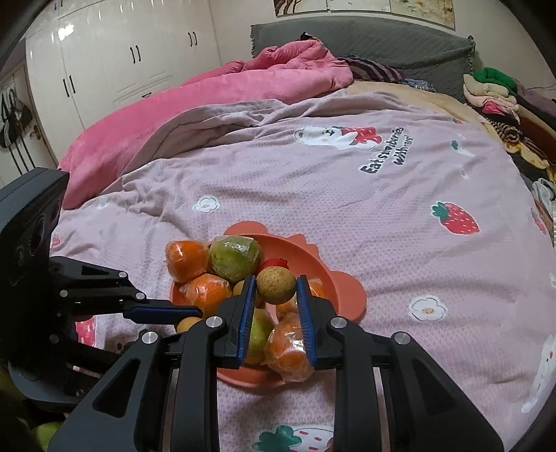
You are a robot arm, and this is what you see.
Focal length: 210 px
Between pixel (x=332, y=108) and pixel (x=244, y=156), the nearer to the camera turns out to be pixel (x=244, y=156).
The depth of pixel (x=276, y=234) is 22 centimeters.
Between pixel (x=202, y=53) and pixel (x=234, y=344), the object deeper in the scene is pixel (x=202, y=53).
